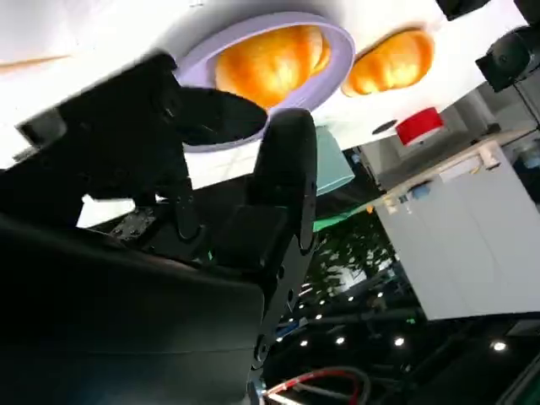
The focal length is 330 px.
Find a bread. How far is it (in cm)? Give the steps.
Position in the image: (398, 63)
Endpoints: (377, 45), (398, 87)
Span in the image = sqrt((398 - 377)^2 + (87 - 45)^2) = 47 px
True span ≈ 5.3 cm
Distance = focal length * true span / span in the image = 330 * 5.3 / 47 = 37.2 cm
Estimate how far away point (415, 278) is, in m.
2.630
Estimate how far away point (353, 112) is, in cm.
54.2
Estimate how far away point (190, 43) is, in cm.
23.4
